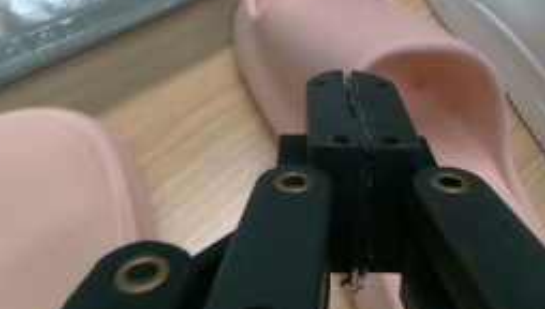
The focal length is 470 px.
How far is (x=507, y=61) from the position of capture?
0.268 m

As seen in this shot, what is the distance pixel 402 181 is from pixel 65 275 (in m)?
0.140

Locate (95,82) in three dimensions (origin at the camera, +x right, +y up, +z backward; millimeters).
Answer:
(-94, 39, -256)

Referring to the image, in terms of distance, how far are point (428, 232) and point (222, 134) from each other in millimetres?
184

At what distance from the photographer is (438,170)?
80 millimetres

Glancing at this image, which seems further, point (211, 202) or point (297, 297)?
point (211, 202)

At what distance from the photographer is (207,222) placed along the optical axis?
0.220 metres

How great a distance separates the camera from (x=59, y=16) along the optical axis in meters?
0.276

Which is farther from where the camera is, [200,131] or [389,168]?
[200,131]

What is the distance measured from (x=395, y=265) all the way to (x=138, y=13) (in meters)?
0.241

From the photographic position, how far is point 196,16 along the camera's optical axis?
29.0 centimetres

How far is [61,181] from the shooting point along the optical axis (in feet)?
0.635

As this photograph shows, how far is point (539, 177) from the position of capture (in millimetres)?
249

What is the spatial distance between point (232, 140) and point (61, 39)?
0.113m

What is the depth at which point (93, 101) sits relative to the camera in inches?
9.83

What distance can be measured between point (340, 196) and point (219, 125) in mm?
170

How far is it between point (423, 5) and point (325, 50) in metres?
0.167

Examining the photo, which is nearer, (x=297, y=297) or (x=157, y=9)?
(x=297, y=297)

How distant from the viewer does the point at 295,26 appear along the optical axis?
213mm

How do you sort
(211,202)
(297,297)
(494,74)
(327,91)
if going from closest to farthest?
(297,297), (327,91), (494,74), (211,202)

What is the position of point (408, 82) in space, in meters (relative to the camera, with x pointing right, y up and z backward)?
(0.076, 0.040, -0.252)

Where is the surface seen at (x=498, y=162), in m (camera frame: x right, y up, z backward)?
(0.108, -0.004, -0.213)

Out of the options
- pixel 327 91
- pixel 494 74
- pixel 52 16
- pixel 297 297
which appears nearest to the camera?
pixel 297 297
